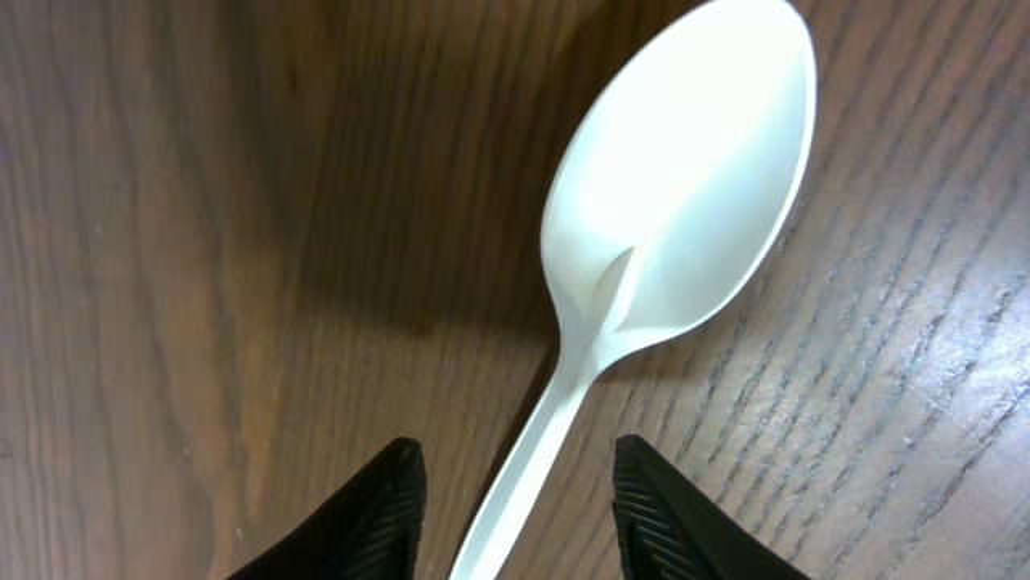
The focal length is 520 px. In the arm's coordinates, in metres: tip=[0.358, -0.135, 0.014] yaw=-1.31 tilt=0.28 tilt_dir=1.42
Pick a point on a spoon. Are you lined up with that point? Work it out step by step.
Spoon: pixel (678, 179)
Going straight down, the gripper lands at: (539, 407)
Offset right in the picture ≈ 0.025 m
Offset up in the picture ≈ 0.051 m
Picture right, in the arm's axes = (cos(yaw), sin(yaw)) = (cos(-1.31), sin(-1.31)) = (0.258, -0.966)
Picture up, in the arm's axes = (-sin(yaw), cos(yaw)) = (0.966, 0.258)
Move = offset right * picture right + offset up * picture up = 0.025 * (0.258, -0.966) + 0.051 * (0.966, 0.258) = (0.056, -0.011) m
Goal = tip + move = (0.358, -0.135) + (0.056, -0.011) = (0.414, -0.146) m
Length of the move = sqrt(0.056^2 + (-0.011)^2) = 0.057 m
Lined up (within 0.02 m)? 0.057 >= 0.02, so no
